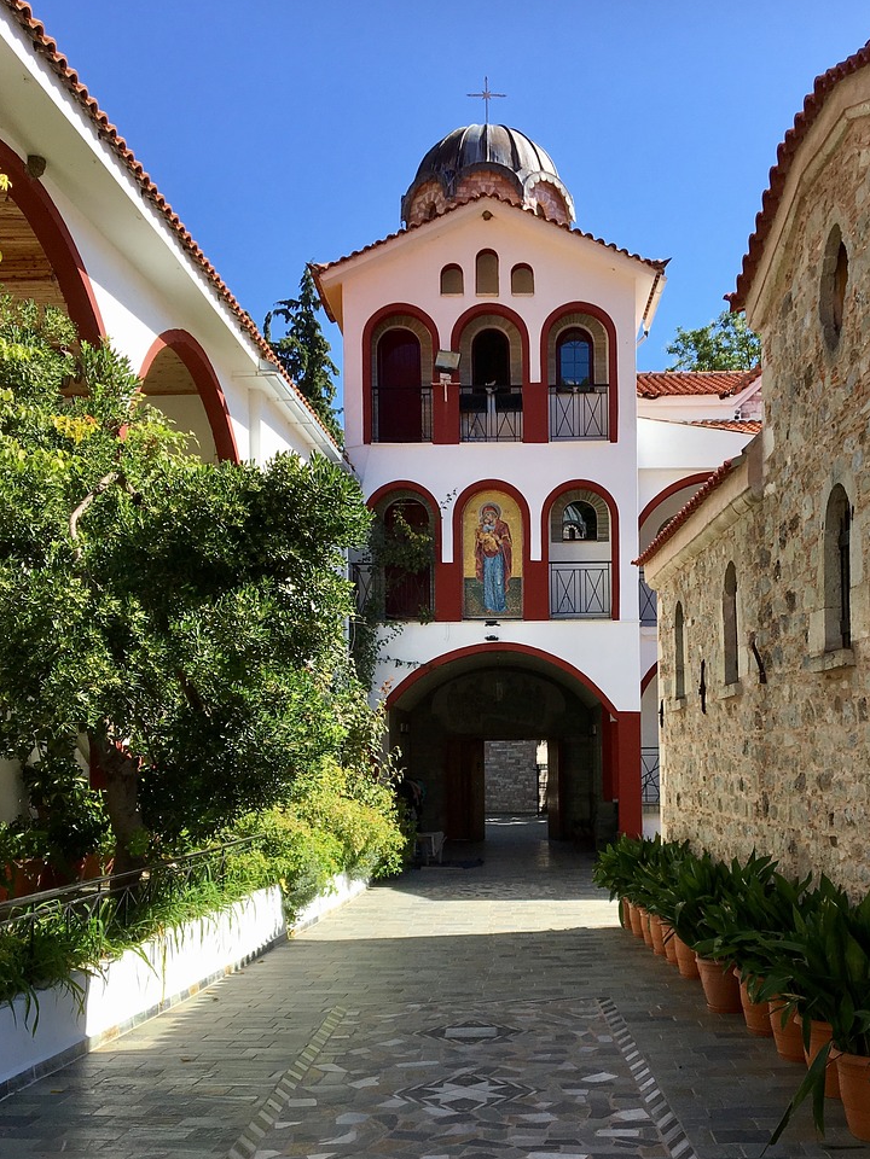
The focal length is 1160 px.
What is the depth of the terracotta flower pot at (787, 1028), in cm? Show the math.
Opposite edges: (783, 1001), (791, 1063)
Physical size ≈ 33.1 cm
Apparent size = √((791 - 783)² + (1063 - 1001)²) = 63 px
Depth = focal length × physical size / apparent size = 1160 × 33.1 / 63 = 609.5 cm
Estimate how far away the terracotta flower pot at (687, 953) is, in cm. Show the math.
Opposite edges: (678, 936), (687, 978)
Physical size ≈ 33.4 cm
Apparent size = √((687 - 678)² + (978 - 936)²) = 43 px
Depth = focal length × physical size / apparent size = 1160 × 33.4 / 43 = 901.0 cm
